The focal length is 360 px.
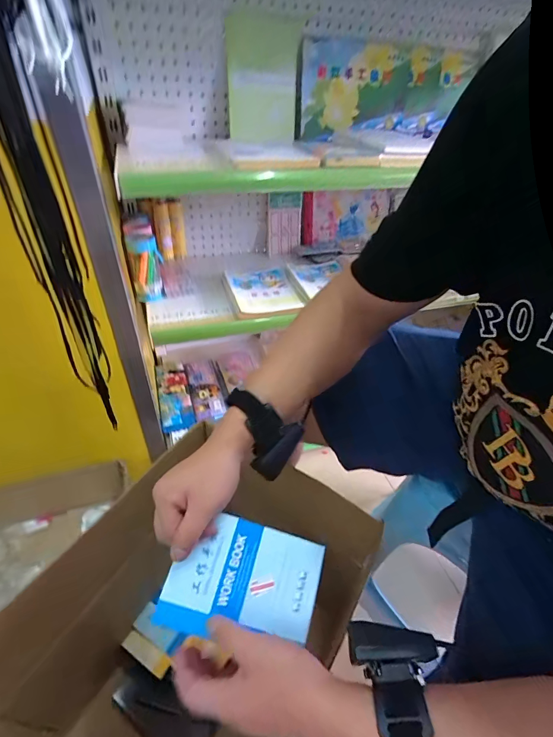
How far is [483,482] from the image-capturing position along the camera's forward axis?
14.58 inches

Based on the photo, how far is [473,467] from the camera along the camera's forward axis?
0.379m

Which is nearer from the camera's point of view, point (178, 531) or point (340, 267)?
point (178, 531)

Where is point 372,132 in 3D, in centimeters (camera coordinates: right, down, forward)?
(22.6, -55.2, 84.4)

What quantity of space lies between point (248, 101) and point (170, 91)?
0.158 meters

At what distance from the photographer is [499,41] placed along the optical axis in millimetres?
818

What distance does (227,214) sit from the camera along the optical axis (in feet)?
3.017

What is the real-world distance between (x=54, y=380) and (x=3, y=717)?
45.4cm

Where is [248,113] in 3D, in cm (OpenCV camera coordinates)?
(-5.9, -54.2, 76.7)

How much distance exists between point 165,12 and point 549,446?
0.901 meters

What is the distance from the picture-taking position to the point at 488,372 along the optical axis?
316 mm

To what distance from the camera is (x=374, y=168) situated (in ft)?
2.010

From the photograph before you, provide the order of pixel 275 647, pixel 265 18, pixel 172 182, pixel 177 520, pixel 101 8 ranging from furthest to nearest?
pixel 265 18
pixel 101 8
pixel 172 182
pixel 177 520
pixel 275 647

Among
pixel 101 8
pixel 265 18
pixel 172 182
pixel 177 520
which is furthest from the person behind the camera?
pixel 265 18

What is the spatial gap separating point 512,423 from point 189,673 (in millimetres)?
344

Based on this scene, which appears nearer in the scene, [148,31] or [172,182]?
[172,182]

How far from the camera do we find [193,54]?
2.307ft

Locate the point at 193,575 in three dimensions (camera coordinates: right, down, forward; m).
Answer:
(-0.077, 0.193, 0.335)

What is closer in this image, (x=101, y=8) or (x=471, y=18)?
(x=101, y=8)

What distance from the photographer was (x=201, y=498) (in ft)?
1.107

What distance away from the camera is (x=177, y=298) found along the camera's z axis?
0.786 m

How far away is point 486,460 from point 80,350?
1.675 feet

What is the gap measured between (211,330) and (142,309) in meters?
0.173
